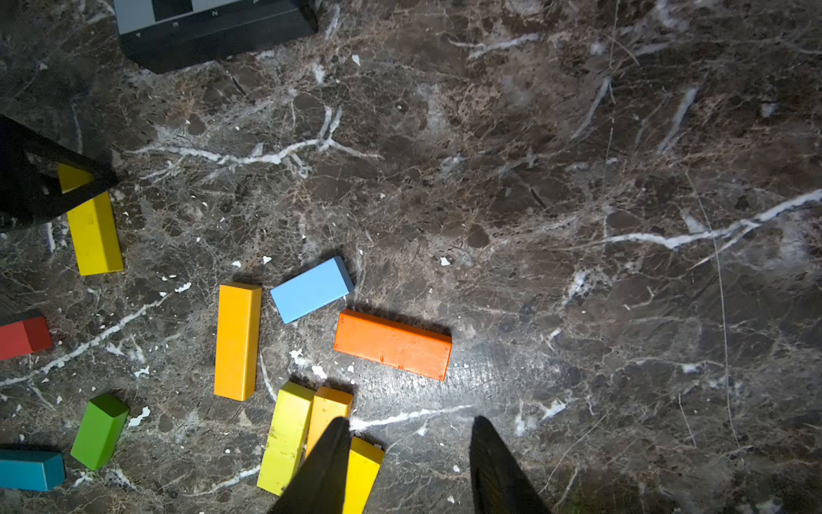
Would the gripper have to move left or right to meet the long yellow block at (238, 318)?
left

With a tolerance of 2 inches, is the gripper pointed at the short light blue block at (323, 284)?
No.

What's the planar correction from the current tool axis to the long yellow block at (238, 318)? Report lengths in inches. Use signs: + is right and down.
(-5.4, 2.1)

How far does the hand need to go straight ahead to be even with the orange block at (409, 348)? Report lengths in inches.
4.1

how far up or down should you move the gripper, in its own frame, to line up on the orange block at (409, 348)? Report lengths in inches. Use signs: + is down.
2.4

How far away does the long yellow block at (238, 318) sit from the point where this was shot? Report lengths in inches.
9.2

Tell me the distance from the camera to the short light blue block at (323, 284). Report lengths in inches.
8.6

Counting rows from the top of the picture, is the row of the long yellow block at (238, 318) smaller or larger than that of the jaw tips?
Smaller.

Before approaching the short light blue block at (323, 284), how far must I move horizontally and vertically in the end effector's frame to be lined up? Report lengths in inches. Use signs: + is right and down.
(-2.6, 0.9)

